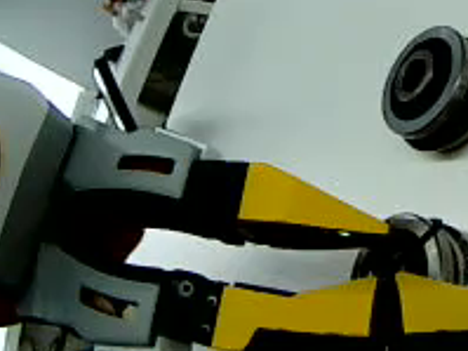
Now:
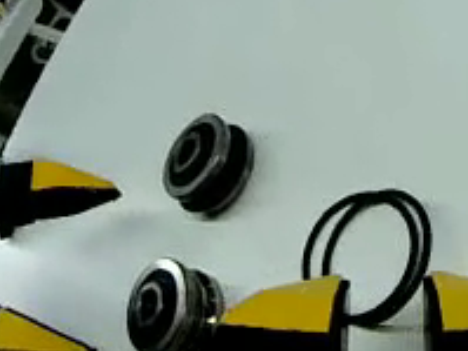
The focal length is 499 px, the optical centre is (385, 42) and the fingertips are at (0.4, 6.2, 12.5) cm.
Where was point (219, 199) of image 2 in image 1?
[461, 130]
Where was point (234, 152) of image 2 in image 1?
out of view
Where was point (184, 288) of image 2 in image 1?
[435, 247]
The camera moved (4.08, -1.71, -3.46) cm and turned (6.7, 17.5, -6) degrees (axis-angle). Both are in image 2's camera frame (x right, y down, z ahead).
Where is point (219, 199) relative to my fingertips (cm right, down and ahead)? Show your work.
Same point in image 1: (461, 130)
Lens distortion: too large to triangulate
Estimated depth ≈ 19.1 cm
Right of the camera ≈ -6.8 cm
Down from the camera ≈ 6.5 cm
From the fingertips = (right, down, depth) − fingertips = (-6.8, 6.5, 19.1) − (0.4, 6.2, 12.5) = (-7.2, 0.3, 6.6) cm
Between the fingers? no
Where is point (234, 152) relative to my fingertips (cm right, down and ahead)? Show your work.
Same point in image 1: out of view, so can't triangulate
Estimated depth ≈ 19.7 cm
Right of the camera ≈ -6.3 cm
Down from the camera ≈ 4.6 cm
From the fingertips = (right, down, depth) − fingertips = (-6.3, 4.6, 19.7) − (0.4, 6.2, 12.5) = (-6.7, -1.6, 7.2) cm
Between the fingers? no
